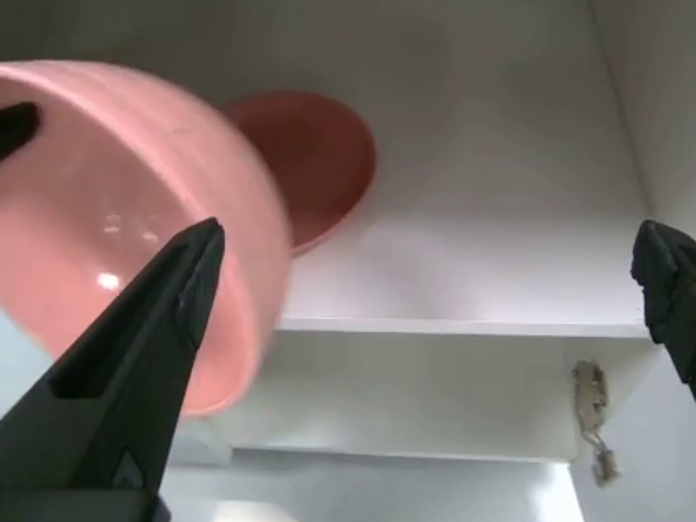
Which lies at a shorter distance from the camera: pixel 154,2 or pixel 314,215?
pixel 314,215
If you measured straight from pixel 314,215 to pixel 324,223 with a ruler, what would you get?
0.4 inches
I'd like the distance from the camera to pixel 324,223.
13.6 inches
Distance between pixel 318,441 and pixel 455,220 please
11.9 inches
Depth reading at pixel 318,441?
21.2 inches
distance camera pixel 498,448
19.8 inches
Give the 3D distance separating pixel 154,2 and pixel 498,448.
21.4 inches
